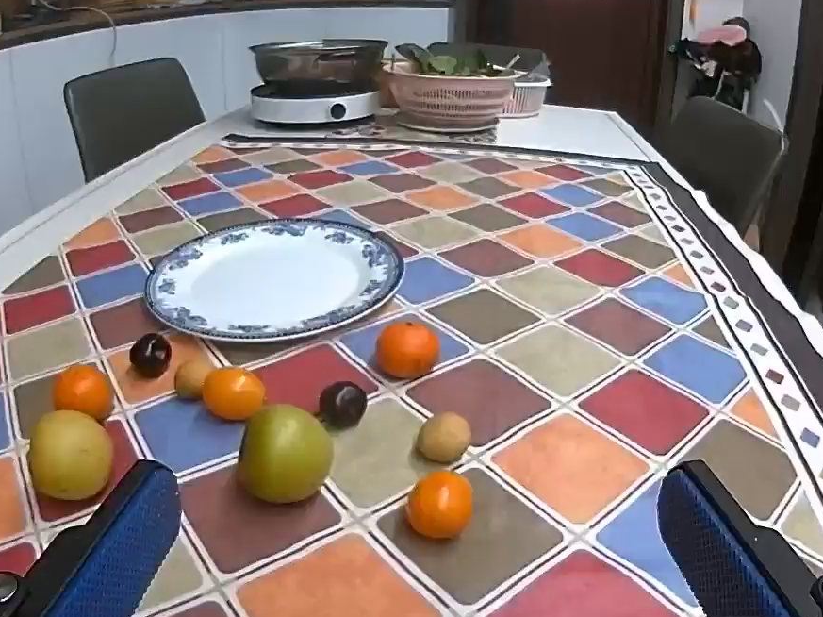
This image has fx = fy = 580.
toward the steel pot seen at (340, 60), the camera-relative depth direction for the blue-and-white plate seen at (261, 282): farther
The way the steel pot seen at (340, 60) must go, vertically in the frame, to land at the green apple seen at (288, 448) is down.
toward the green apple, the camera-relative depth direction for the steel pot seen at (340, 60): closer
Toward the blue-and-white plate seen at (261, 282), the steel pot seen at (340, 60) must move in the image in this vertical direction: down.
